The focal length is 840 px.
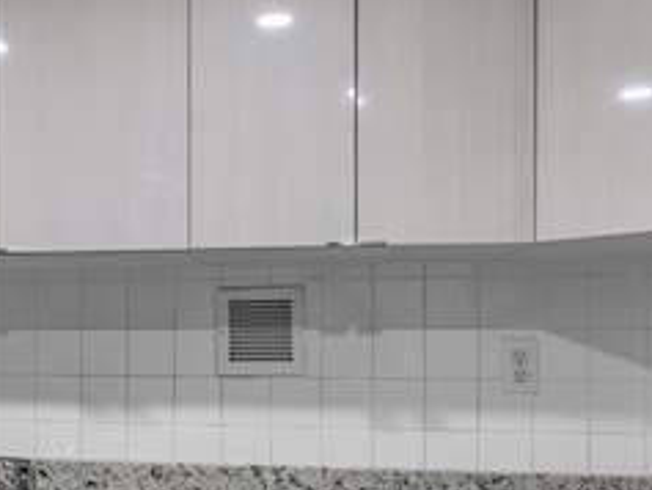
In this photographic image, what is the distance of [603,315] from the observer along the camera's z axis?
196 centimetres

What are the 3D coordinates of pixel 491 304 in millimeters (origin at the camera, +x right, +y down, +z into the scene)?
(358, 141, 1978)

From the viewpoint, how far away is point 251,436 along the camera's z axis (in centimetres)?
194

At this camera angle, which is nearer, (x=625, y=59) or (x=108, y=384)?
(x=625, y=59)

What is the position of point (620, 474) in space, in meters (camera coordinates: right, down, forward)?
(0.62, 0.51, 1.91)

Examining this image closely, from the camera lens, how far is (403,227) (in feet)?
5.50

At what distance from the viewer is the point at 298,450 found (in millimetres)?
1937

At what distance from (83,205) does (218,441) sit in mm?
653

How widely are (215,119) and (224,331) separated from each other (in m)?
0.53

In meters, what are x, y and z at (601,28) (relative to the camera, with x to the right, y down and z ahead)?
(0.46, -0.36, 1.62)

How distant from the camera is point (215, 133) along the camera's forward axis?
1691mm

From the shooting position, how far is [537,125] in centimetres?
169

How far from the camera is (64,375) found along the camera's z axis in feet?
6.48

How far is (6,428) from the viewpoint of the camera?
1956 mm

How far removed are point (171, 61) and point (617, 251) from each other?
38.0 inches

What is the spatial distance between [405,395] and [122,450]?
68 cm

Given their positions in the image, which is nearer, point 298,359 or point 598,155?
point 598,155

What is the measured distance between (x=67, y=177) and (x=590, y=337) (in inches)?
46.6

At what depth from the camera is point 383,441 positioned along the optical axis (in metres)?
1.94

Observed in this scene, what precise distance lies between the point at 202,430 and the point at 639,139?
109 cm
